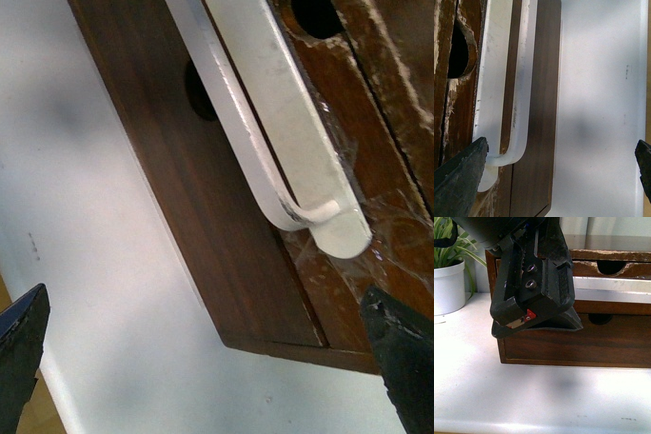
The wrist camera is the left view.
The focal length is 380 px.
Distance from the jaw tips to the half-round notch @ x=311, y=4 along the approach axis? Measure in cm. 11.0
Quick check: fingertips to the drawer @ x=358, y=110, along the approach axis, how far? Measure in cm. 7.5
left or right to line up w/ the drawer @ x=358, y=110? right
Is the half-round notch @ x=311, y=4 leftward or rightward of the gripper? right
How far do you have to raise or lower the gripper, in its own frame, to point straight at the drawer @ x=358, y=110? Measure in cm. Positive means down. -2.9
